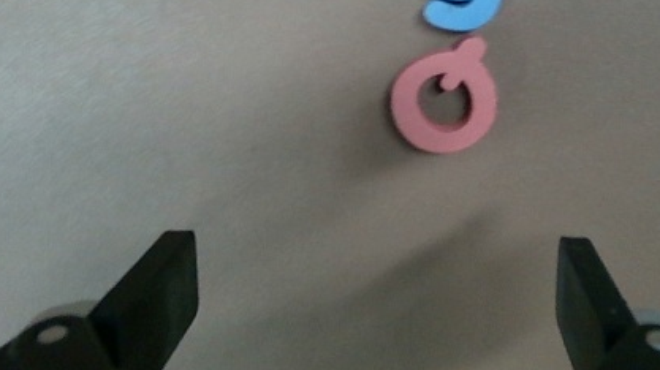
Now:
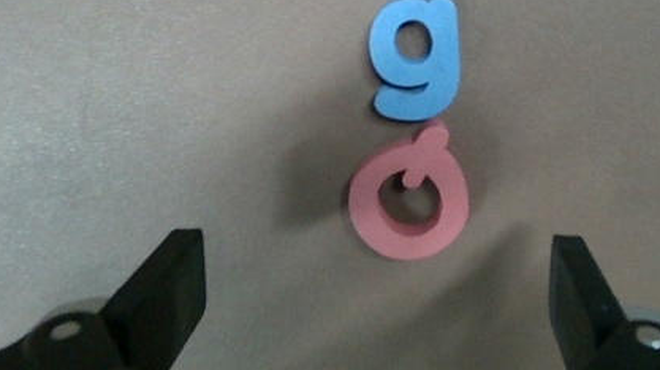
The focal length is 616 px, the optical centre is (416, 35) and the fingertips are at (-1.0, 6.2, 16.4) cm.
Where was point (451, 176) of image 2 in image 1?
[484, 83]
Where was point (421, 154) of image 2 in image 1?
[460, 61]
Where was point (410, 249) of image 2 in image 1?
[442, 143]
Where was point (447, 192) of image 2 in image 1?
[478, 97]
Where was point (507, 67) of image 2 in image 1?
out of view
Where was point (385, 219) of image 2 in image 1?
[422, 115]
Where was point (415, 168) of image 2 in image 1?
[453, 73]
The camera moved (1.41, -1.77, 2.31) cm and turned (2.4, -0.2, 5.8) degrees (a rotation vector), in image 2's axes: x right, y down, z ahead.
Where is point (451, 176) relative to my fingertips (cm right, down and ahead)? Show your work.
In image 1: (484, 83)
Lens distortion: small
With the camera's turn undone = (484, 83) rotated by (-2.4, 0.2, -5.8) degrees = (492, 102)
Parallax in y = 102 - 176 = -74 px
Pixels from centre = 102 - 35 = 67 px
Depth = (focal length * move down - pixels from centre * move ahead) / parallax = (616 * (-1.77) - 67 * 2.31) / (-74) = (-1090.32 - 154.77) / (-74) = -1245.09 / (-74) = 16.8 cm
Right of the camera = (x - centre x) * depth / focal length = (451 - 416) * 16.8 / 616 = 1.0 cm
Down from the camera = (y - centre y) * depth / focal length = (176 - 35) * 16.8 / 616 = 3.8 cm
From the fingertips = (right, down, depth) - fingertips = (1.0, 3.8, 16.8) - (-1.0, 6.2, 16.4) = (2.0, -2.4, 0.4) cm
Between the fingers? no
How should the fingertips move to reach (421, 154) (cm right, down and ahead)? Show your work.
In image 1: (460, 61)
Lens distortion: small
With the camera's turn undone = (460, 61) rotated by (-2.4, 0.2, -5.8) degrees = (466, 82)
Parallax in y = 82 - 154 = -72 px
Pixels from centre = 82 - 35 = 47 px
Depth = (focal length * move down - pixels from centre * move ahead) / parallax = (616 * (-1.77) - 47 * 2.31) / (-72) = (-1090.32 - 108.57) / (-72) = -1198.89 / (-72) = 16.7 cm
Right of the camera = (x - centre x) * depth / focal length = (421 - 416) * 16.7 / 616 = 0.1 cm
Down from the camera = (y - centre y) * depth / focal length = (154 - 35) * 16.7 / 616 = 3.2 cm
From the fingertips = (right, down, depth) - fingertips = (0.1, 3.2, 16.7) - (-1.0, 6.2, 16.4) = (1.1, -3.0, 0.3) cm
Between the fingers? no
